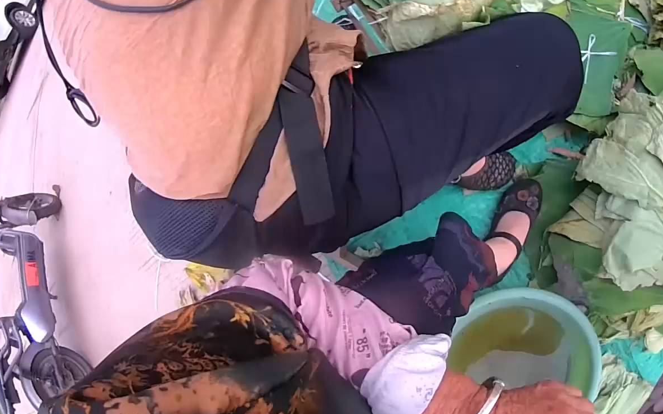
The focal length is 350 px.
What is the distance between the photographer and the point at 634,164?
387 mm

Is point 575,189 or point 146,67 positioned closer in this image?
point 146,67

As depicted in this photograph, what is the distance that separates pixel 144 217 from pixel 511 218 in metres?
0.610

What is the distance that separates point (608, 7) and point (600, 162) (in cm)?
47.0

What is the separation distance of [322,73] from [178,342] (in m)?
0.257

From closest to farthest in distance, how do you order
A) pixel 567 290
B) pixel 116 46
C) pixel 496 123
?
1. pixel 116 46
2. pixel 496 123
3. pixel 567 290

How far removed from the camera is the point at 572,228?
50.2 centimetres

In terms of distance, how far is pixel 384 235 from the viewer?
0.759m

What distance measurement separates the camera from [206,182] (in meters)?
0.290

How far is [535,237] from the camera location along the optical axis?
0.607m

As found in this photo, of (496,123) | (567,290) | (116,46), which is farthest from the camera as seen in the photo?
(567,290)

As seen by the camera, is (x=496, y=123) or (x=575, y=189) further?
(x=575, y=189)

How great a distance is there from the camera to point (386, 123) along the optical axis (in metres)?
0.322

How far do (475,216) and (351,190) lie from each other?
43.6 centimetres

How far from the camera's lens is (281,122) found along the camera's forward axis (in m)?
0.298

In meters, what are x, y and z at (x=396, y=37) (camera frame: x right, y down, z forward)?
(0.077, -0.198, 0.366)

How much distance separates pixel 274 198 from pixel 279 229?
0.123 feet

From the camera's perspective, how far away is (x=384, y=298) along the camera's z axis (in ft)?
0.950

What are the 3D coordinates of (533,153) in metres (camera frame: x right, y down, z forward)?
(0.427, -0.100, 0.634)

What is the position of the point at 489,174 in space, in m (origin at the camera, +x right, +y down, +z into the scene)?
(0.319, -0.058, 0.644)

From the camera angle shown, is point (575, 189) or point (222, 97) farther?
point (575, 189)

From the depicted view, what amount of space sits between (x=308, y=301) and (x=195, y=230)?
13.9cm

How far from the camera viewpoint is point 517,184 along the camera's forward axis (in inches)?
24.82
